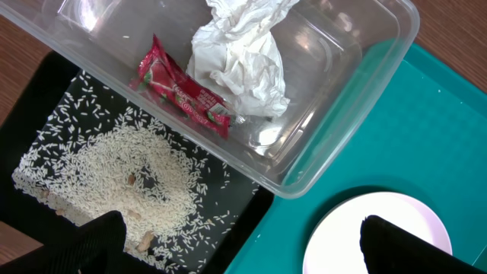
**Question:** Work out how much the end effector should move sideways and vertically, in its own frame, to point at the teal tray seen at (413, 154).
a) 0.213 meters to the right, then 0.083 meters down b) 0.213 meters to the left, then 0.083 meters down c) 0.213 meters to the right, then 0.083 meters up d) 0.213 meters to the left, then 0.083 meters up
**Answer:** a) 0.213 meters to the right, then 0.083 meters down

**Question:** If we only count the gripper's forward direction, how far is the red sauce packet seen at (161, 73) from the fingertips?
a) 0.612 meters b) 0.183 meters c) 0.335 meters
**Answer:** b) 0.183 meters

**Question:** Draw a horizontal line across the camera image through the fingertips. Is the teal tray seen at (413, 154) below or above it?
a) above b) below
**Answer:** a) above

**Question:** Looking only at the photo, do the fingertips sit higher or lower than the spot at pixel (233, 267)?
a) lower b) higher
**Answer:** b) higher

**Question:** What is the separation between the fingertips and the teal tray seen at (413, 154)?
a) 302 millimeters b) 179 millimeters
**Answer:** a) 302 millimeters

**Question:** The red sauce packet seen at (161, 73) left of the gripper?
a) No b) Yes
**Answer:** b) Yes

